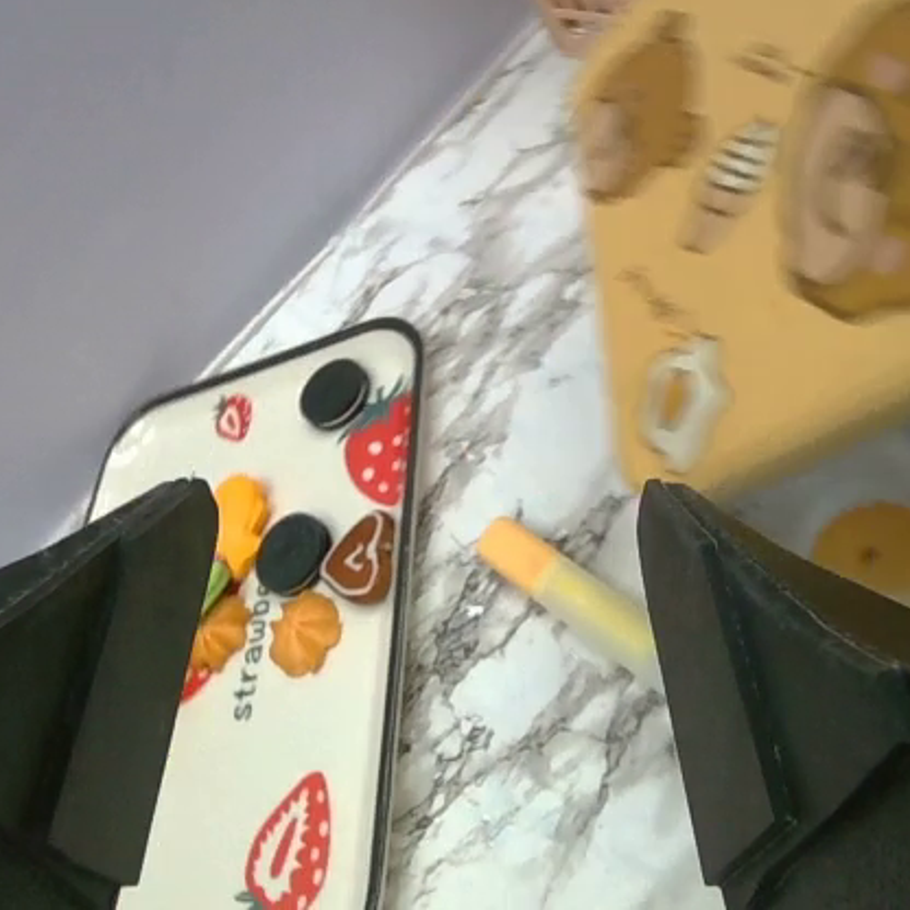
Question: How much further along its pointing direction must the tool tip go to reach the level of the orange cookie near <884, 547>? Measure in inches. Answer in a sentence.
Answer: Counting only the direction the gripper points, the orange cookie near <884, 547> is ahead of the jaw tips by 3.0 inches.

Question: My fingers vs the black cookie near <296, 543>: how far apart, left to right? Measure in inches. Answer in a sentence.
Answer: The horizontal offset in the image from the tool tip to the black cookie near <296, 543> is 3.3 inches left.

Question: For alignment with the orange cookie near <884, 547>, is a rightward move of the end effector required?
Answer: yes

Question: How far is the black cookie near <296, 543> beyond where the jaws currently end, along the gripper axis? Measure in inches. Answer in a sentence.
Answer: Counting only the direction the gripper points, the black cookie near <296, 543> is ahead of the jaw tips by 6.2 inches.

